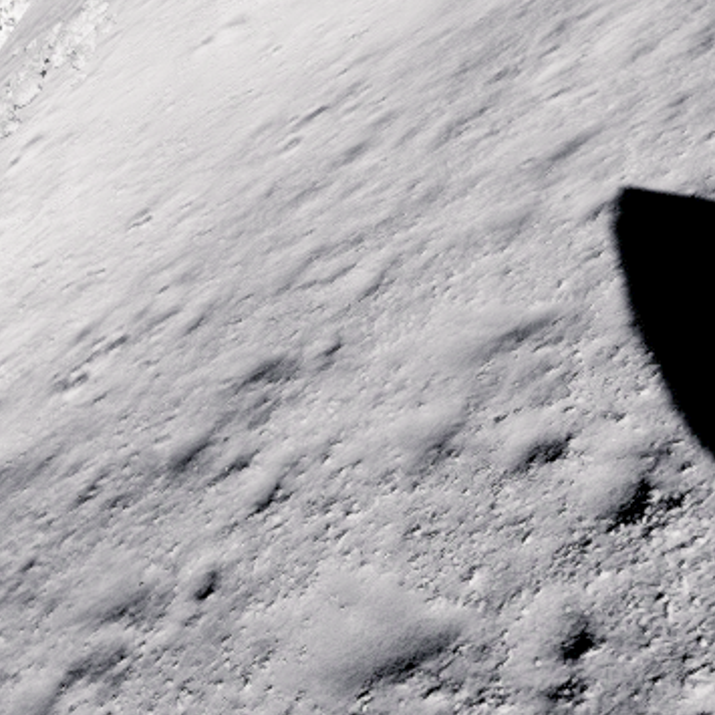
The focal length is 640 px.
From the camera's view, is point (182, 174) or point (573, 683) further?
point (182, 174)

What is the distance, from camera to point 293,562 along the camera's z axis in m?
6.74

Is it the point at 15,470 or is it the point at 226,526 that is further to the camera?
the point at 15,470

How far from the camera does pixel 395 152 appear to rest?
13.7 meters

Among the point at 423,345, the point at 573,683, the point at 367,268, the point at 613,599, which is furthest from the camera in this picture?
the point at 367,268

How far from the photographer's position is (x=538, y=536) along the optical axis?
5.65 meters

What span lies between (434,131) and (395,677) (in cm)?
1094

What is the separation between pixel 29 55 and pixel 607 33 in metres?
28.9

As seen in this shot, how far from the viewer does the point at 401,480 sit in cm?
698

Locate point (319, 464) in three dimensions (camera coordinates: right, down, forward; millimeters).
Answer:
(-492, 1355, 7837)

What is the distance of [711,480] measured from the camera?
5.36m

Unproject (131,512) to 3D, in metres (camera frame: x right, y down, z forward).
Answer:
(-3.36, 2.32, 9.05)

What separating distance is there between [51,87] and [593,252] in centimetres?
2628

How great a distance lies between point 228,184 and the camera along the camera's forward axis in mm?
16719

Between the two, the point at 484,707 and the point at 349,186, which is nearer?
the point at 484,707

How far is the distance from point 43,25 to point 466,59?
27962mm

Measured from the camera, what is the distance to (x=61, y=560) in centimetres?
900

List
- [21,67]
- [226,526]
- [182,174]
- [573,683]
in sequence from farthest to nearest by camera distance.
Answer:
1. [21,67]
2. [182,174]
3. [226,526]
4. [573,683]

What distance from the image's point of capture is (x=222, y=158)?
1794cm

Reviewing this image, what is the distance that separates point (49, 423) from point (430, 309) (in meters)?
8.51

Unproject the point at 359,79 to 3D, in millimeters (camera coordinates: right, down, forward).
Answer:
(-63, -6542, 17030)

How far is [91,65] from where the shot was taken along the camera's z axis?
2666cm

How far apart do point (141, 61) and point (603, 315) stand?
2259 centimetres
